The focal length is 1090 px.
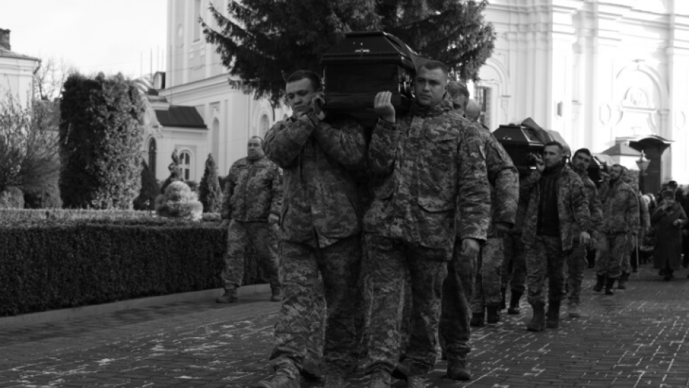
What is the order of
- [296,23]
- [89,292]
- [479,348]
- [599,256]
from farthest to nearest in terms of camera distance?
[296,23] > [599,256] > [89,292] > [479,348]

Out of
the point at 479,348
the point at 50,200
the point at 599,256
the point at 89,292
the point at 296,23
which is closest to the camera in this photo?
the point at 479,348

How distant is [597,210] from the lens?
534 inches

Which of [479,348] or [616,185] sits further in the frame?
[616,185]

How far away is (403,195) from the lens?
703 cm

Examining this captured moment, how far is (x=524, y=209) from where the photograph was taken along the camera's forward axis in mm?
12102

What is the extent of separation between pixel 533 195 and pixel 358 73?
5000 millimetres

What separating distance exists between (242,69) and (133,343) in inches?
747

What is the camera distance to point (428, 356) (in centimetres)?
710

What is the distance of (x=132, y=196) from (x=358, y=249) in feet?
62.4

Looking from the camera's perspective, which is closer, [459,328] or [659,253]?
[459,328]

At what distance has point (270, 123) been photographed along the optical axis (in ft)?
171

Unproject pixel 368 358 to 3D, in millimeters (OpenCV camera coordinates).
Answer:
(150, 1028, 6777)

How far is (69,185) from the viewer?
2548cm

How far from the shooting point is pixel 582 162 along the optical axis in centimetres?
1344

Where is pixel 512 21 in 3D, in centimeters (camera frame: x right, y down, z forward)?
(813, -834, 5269)

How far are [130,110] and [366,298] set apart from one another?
1915 centimetres

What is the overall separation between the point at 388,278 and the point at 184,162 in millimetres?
49219

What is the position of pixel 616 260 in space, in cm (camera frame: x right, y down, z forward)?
(443, 108, 1767)

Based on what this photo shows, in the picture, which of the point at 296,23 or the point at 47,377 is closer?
the point at 47,377

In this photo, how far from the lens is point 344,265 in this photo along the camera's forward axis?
23.3ft

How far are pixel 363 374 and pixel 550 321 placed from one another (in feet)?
14.2

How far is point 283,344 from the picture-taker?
6855 mm
